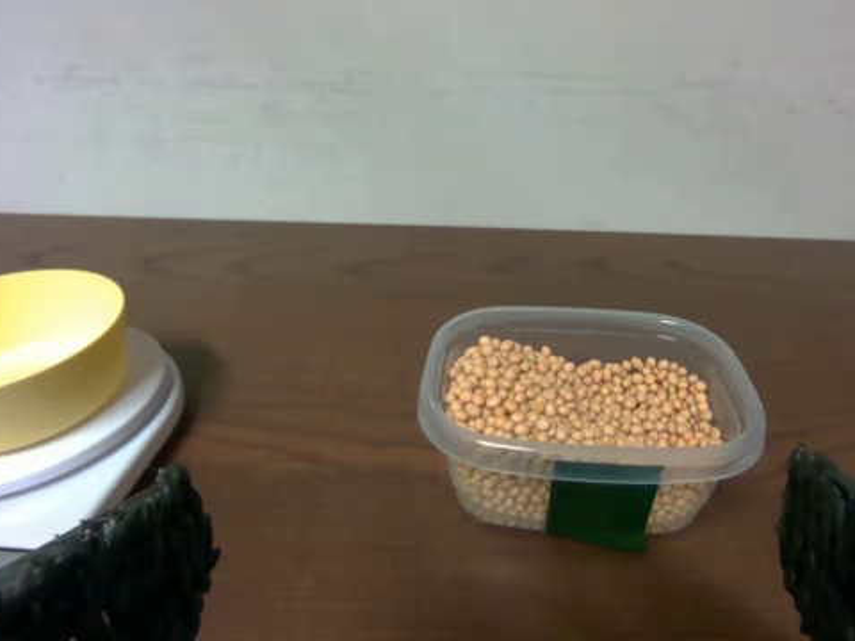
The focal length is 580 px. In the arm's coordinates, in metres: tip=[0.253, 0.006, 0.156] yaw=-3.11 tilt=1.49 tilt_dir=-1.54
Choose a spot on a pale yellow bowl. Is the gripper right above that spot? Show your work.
Pale yellow bowl: at (11, 358)
Spot straight below the gripper: below the image
Error right in the image ≈ -0.271 m
Error up in the image ≈ 0.208 m
Image right, in the arm's axes = (cos(yaw), sin(yaw)) = (cos(-3.11), sin(-3.11)) = (-1.000, -0.032)
Image up, in the arm's axes = (-sin(yaw), cos(yaw)) = (0.032, -1.000)
Move = error right × image right + error up × image up = -0.271 × (-1.000, -0.032) + 0.208 × (0.032, -1.000) = (0.278, -0.199) m
Target = tip + move = (0.253, 0.006) + (0.278, -0.199) = (0.531, -0.193) m
Length of the move = √(0.278² + (-0.199)²) = 0.342 m
Lined up (within 0.02 m)? 0.342 ≥ 0.02, so no
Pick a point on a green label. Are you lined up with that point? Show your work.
Green label: at (602, 504)
Spot straight below the gripper: below the image
Error right in the image ≈ 0.057 m
Error up in the image ≈ 0.127 m
Image right, in the arm's axes = (cos(yaw), sin(yaw)) = (cos(-3.11), sin(-3.11)) = (-1.000, -0.032)
Image up, in the arm's axes = (-sin(yaw), cos(yaw)) = (0.032, -1.000)
Move = error right × image right + error up × image up = 0.057 × (-1.000, -0.032) + 0.127 × (0.032, -1.000) = (-0.053, -0.129) m
Target = tip + move = (0.253, 0.006) + (-0.053, -0.129) = (0.200, -0.123) m
Length of the move = √((-0.053)² + (-0.129)²) = 0.139 m
Lined up (within 0.02 m)? 0.139 ≥ 0.02, so no
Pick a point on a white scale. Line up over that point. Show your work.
White scale: at (41, 470)
Spot straight below the gripper: below the image
Error right in the image ≈ -0.214 m
Error up in the image ≈ 0.139 m
Image right, in the arm's axes = (cos(yaw), sin(yaw)) = (cos(-3.11), sin(-3.11)) = (-1.000, -0.032)
Image up, in the arm's axes = (-sin(yaw), cos(yaw)) = (0.032, -1.000)
Move = error right × image right + error up × image up = -0.214 × (-1.000, -0.032) + 0.139 × (0.032, -1.000) = (0.218, -0.132) m
Target = tip + move = (0.253, 0.006) + (0.218, -0.132) = (0.471, -0.126) m
Length of the move = √(0.218² + (-0.132)²) = 0.255 m
Lined up to begin with (within 0.02 m)? 0.255 ≥ 0.02, so no
